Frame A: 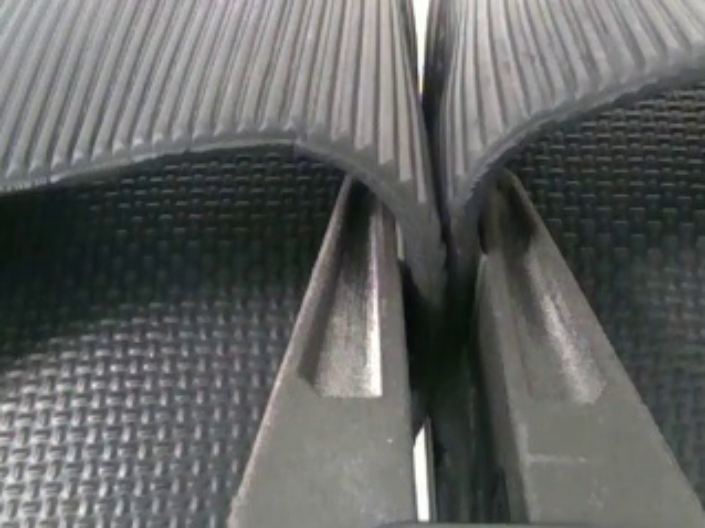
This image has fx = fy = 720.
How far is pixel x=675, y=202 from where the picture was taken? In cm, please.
12.1 centimeters
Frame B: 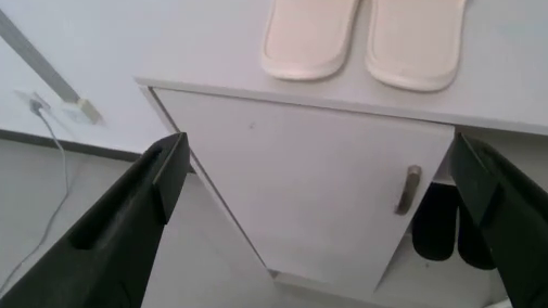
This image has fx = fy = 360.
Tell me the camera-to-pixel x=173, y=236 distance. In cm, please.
104.2 centimeters
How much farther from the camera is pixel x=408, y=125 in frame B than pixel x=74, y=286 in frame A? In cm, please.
16.4 centimeters
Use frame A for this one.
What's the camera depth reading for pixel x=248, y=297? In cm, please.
11.9 centimeters
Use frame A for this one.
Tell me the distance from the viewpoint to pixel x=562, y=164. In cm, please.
12.3 centimeters
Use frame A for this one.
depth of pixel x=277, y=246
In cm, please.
12.2 centimeters
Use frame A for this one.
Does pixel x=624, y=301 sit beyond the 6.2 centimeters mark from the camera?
Yes
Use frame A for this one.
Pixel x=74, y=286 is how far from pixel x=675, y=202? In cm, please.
10.2 centimeters
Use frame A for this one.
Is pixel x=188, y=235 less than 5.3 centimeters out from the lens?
No
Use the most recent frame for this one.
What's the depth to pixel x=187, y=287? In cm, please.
96.7 centimeters
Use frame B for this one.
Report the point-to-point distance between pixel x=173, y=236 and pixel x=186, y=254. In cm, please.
6.8 centimeters
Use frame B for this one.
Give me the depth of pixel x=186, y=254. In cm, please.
101.2 centimeters
